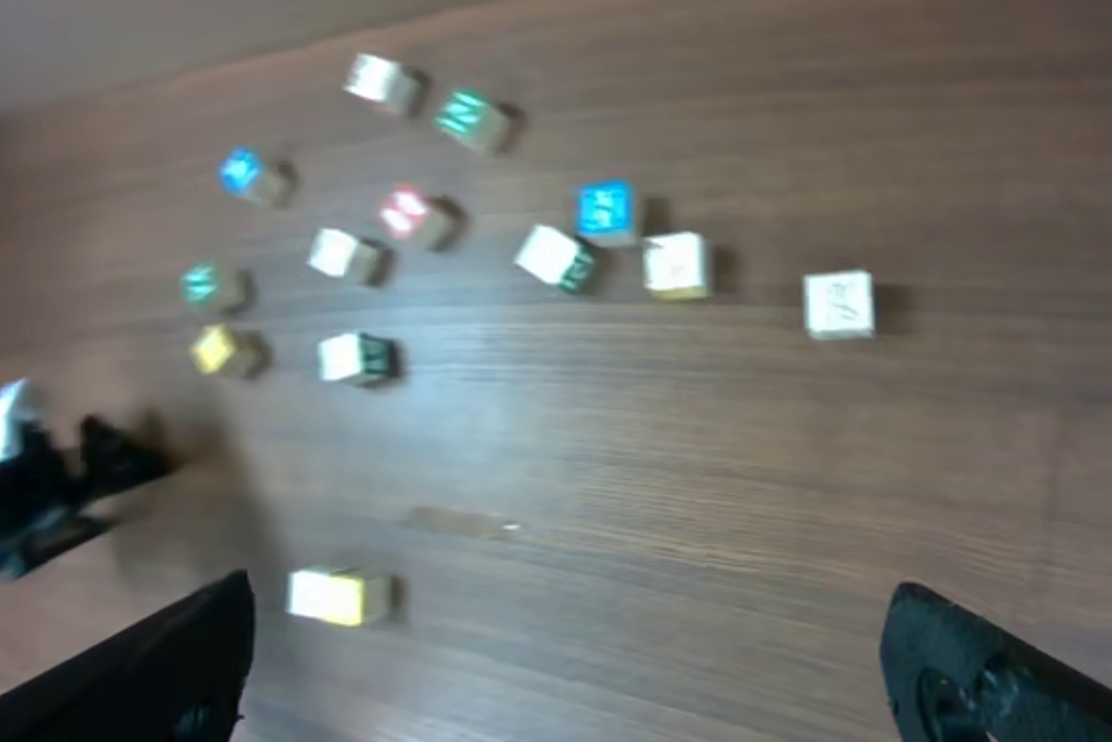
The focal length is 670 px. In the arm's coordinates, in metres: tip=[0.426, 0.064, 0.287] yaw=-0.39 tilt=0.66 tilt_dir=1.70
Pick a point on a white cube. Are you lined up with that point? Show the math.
White cube: at (837, 291)
Where the gripper would land if lowered vertically: (763, 497)
Error right in the picture ≈ 0.043 m
Error up in the picture ≈ 0.108 m
Picture right, in the arm's axes = (cos(yaw), sin(yaw)) = (cos(-0.39), sin(-0.39)) = (0.925, -0.380)
Picture up, in the arm's axes = (-sin(yaw), cos(yaw)) = (0.380, 0.925)
Move = error right × picture right + error up × picture up = 0.043 × (0.925, -0.380) + 0.108 × (0.380, 0.925) = (0.081, 0.084) m
Target = tip + move = (0.426, 0.064) + (0.081, 0.084) = (0.507, 0.148) m
Distance to move = √(0.081² + 0.084²) = 0.117 m
Lined up (within 0.02 m)? 0.117 ≥ 0.02, so no
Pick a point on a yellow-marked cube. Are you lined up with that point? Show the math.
Yellow-marked cube: at (342, 598)
Where the gripper would land if lowered vertically: (763, 497)
Error right in the picture ≈ -0.270 m
Error up in the picture ≈ -0.072 m
Picture right, in the arm's axes = (cos(yaw), sin(yaw)) = (cos(-0.39), sin(-0.39)) = (0.925, -0.380)
Picture up, in the arm's axes = (-sin(yaw), cos(yaw)) = (0.380, 0.925)
Move = error right × picture right + error up × picture up = -0.270 × (0.925, -0.380) + (-0.072) × (0.380, 0.925) = (-0.277, 0.036) m
Target = tip + move = (0.426, 0.064) + (-0.277, 0.036) = (0.149, 0.100) m
Distance to move = √((-0.277)² + 0.036²) = 0.279 m
Lined up (within 0.02 m)? 0.279 ≥ 0.02, so no
